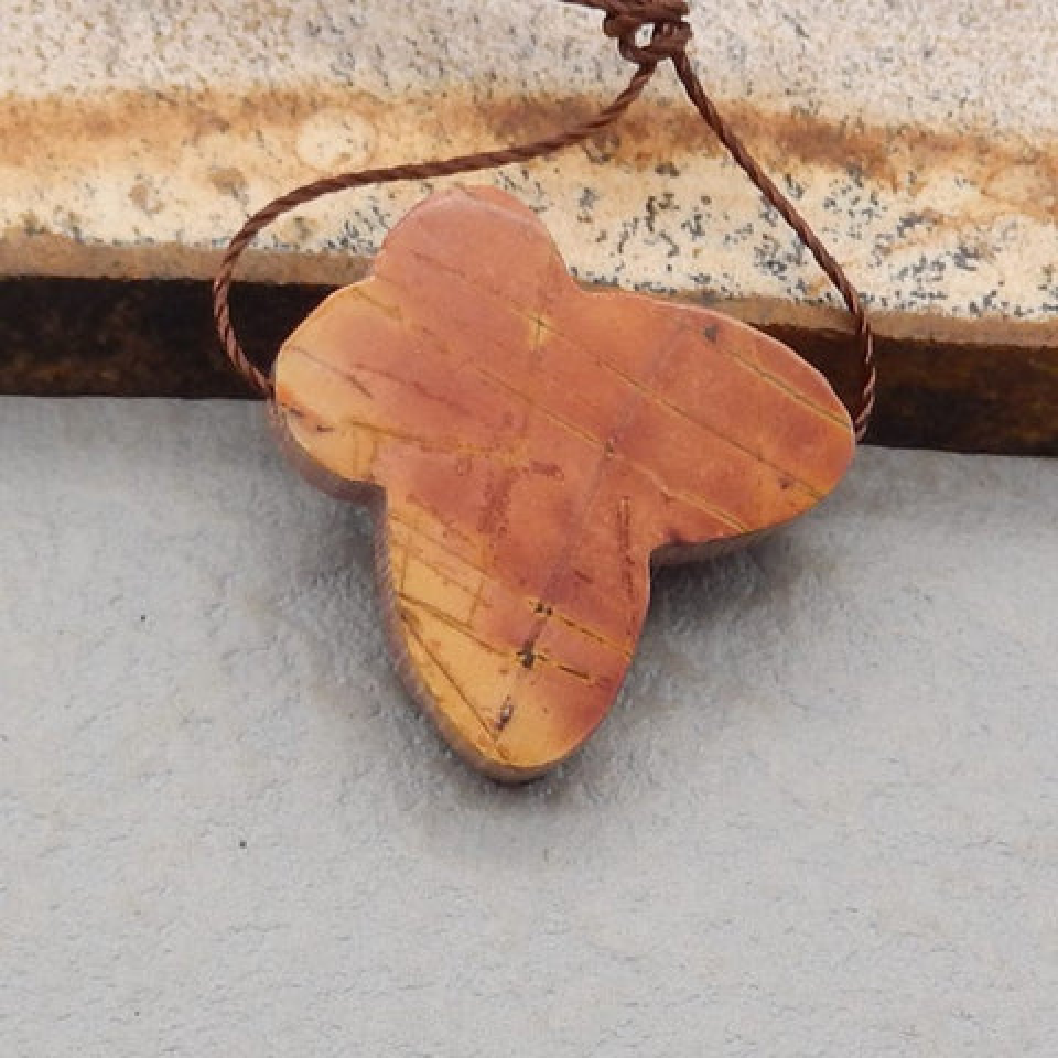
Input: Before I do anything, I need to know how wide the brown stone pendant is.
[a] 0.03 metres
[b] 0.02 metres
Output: a
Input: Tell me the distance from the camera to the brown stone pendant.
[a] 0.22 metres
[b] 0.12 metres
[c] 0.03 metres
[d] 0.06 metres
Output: a
